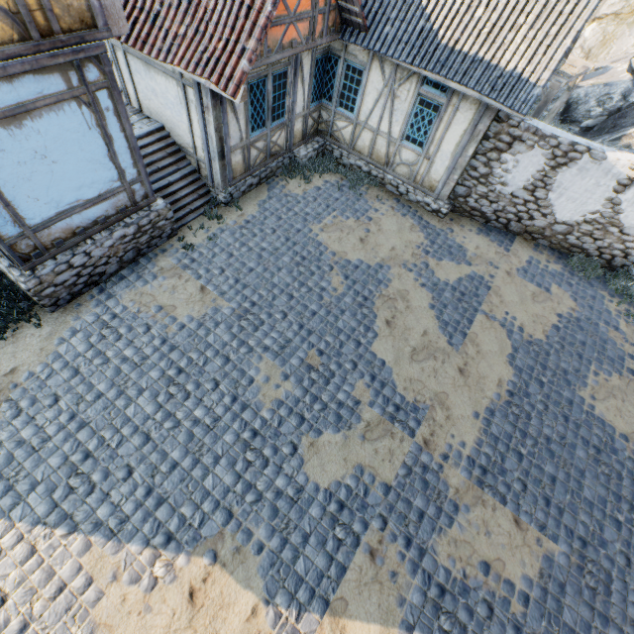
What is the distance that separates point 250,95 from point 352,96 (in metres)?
3.54

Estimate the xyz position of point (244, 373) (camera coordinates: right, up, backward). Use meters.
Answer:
(-1.52, -1.19, -6.61)

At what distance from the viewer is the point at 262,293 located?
7.76m

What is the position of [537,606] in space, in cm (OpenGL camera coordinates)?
(363, -477, -522)

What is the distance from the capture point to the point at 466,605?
5090 millimetres

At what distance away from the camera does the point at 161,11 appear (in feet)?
20.9

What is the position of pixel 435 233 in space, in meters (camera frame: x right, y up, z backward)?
(3.71, 2.62, -9.93)

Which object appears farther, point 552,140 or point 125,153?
point 552,140

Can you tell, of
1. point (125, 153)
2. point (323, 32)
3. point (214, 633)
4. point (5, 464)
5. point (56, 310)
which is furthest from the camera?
point (323, 32)

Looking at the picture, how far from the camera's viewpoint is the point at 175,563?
15.9 ft

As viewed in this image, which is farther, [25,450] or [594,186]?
[594,186]

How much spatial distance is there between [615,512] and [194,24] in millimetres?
12610

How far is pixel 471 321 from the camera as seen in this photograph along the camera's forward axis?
824 cm

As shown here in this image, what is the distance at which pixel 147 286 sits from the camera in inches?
291

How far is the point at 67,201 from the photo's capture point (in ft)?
19.5

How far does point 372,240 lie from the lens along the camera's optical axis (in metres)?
9.35

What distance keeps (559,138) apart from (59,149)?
11.1 meters

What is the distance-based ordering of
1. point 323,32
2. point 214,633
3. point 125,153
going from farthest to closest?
point 323,32 > point 125,153 > point 214,633

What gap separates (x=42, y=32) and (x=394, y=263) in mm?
7970

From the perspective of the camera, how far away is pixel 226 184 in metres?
8.94

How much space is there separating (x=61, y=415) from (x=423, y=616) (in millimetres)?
6933

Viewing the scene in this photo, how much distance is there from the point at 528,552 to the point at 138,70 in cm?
1313
